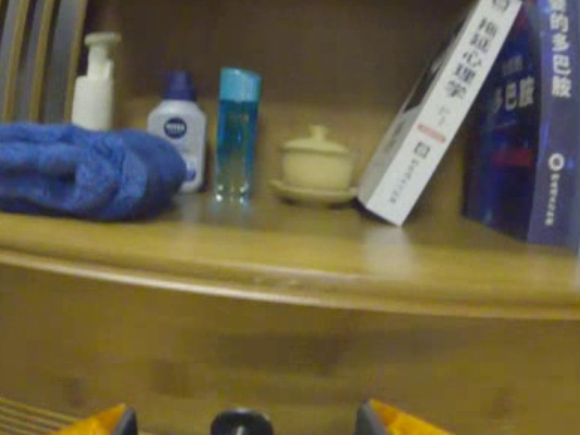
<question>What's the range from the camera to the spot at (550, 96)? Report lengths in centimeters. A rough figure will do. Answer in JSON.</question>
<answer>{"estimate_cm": 33}</answer>
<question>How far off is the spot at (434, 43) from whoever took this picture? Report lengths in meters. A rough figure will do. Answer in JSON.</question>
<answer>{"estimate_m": 0.52}</answer>
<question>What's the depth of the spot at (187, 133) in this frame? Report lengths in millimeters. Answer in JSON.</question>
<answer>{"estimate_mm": 474}</answer>
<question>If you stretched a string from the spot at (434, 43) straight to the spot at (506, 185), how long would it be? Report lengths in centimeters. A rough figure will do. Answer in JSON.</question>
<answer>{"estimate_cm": 24}</answer>
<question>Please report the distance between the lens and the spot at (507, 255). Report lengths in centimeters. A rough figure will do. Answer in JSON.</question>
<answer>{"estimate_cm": 28}</answer>
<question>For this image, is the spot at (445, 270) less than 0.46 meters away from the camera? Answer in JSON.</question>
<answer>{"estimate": true}</answer>
